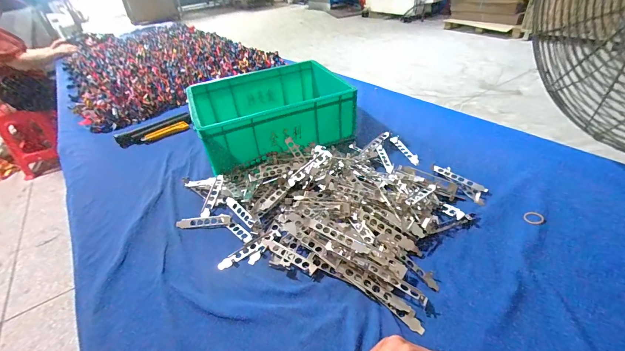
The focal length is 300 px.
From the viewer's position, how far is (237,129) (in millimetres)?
689

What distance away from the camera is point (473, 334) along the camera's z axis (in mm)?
400

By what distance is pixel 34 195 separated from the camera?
81.35 inches

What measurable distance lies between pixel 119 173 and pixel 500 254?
932mm

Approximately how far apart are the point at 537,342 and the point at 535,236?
0.659ft

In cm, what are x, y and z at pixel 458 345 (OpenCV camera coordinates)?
(19.4, 22.5, 39.3)

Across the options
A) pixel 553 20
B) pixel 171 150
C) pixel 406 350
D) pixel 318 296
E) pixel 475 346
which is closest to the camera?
pixel 406 350

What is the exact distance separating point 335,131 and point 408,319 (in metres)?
0.508

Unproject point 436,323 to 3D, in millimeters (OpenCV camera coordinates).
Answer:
(174, 209, 416)

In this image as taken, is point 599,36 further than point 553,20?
No

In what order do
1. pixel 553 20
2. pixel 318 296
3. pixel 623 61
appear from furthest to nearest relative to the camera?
pixel 553 20
pixel 623 61
pixel 318 296

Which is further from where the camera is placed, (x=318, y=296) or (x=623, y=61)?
(x=623, y=61)

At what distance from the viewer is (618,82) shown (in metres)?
0.538

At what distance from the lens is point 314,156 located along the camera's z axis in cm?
66.6

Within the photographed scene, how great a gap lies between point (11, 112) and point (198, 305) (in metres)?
2.500

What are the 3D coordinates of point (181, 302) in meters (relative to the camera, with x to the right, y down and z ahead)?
(-0.213, 0.206, 0.481)

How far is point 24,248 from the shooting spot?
5.295ft

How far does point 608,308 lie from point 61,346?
5.498 ft

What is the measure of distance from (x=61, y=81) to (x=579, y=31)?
6.397 feet

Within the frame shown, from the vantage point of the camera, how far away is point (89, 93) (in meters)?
1.235

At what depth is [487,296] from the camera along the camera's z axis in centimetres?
43.7

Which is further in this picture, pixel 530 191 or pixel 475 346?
pixel 530 191

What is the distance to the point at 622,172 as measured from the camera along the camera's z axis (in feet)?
2.081
